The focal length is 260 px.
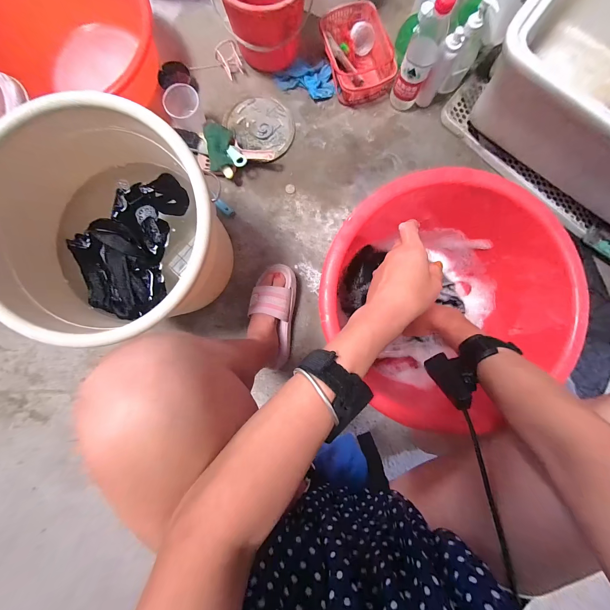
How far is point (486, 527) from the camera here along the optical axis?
0.947ft

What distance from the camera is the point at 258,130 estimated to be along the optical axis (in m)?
0.635

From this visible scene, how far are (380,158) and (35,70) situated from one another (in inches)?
32.85

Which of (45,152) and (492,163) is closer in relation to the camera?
(45,152)

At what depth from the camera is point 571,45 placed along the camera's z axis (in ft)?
1.945

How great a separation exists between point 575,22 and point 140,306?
1102mm

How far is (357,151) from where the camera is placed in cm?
64.4

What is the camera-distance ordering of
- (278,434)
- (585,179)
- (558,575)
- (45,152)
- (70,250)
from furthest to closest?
(585,179) > (70,250) > (45,152) > (558,575) > (278,434)

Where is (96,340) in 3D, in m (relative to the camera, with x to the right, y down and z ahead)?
(-0.269, 0.046, 0.331)

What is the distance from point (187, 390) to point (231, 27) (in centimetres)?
78.2

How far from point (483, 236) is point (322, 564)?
482mm

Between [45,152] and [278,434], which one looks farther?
[45,152]

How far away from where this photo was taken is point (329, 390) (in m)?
0.208

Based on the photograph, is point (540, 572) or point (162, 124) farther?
point (162, 124)

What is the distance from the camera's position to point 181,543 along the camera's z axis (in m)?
0.150

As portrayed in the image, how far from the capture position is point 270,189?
0.635 meters

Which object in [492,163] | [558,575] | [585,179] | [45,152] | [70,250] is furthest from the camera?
[492,163]

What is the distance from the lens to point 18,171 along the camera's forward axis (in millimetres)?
377

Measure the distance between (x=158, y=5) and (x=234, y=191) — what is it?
19.45 inches

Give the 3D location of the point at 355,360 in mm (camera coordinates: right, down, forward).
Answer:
(43, 48, 219)

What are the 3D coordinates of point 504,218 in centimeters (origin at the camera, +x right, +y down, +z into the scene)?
(29.2, -12.7, 37.7)

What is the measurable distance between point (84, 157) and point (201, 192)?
25.9 centimetres

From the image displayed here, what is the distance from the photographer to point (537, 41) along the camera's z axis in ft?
1.993
